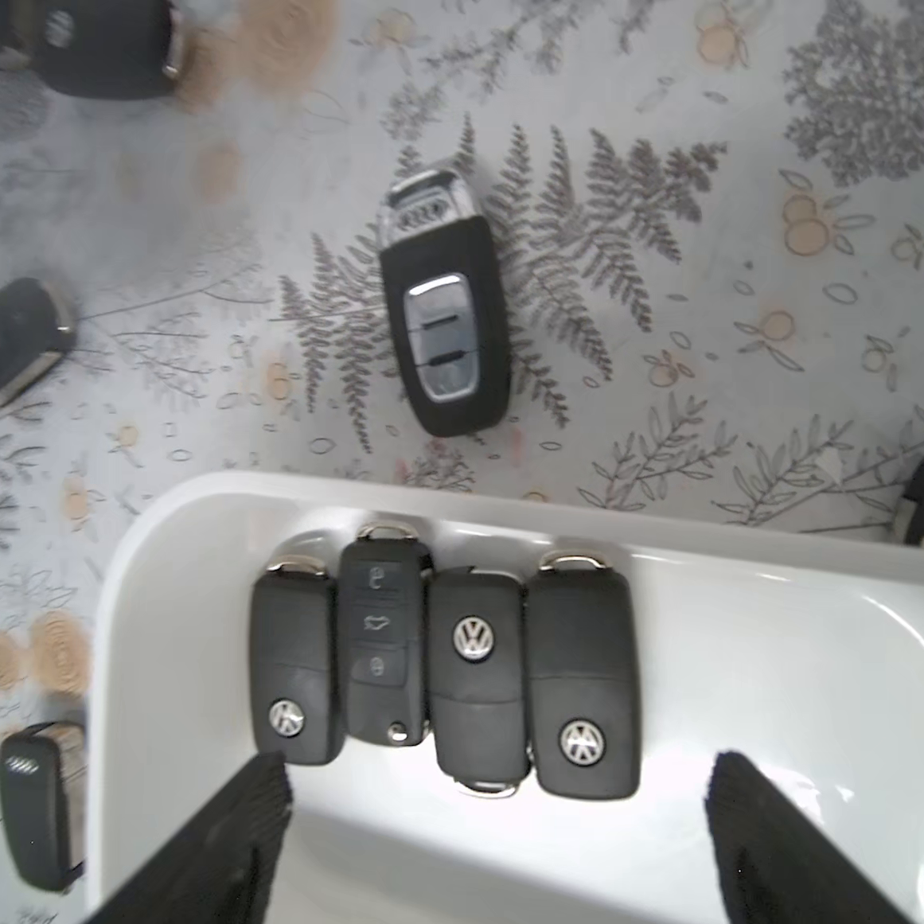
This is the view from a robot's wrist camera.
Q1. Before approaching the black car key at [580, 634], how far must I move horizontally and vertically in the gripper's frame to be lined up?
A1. 0.024 m to the right; 0.020 m down

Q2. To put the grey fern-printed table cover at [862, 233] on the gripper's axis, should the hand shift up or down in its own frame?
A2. up

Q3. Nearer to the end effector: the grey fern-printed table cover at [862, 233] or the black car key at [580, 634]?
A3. black car key

